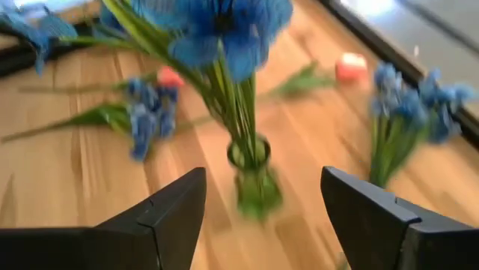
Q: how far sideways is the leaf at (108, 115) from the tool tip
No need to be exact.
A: Left by 217 millimetres.
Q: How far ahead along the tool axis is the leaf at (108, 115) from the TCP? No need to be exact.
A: 257 millimetres.
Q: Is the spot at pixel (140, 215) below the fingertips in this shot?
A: Yes.
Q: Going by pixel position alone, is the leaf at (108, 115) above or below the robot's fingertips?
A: Above.
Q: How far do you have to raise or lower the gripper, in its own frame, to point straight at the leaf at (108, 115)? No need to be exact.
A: Down by 44 millimetres.
